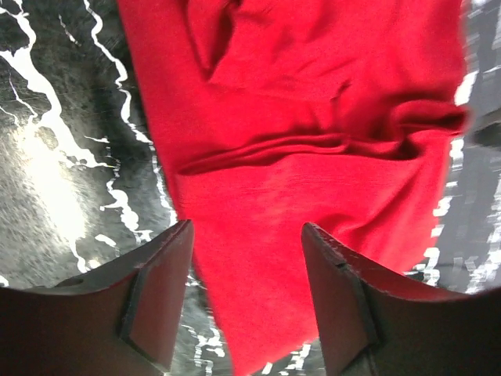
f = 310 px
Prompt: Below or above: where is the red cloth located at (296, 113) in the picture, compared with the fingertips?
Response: above

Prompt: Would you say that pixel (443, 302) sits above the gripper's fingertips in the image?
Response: no

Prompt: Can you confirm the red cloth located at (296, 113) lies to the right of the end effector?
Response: yes

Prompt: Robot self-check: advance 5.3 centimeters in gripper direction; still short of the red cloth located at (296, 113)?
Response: yes

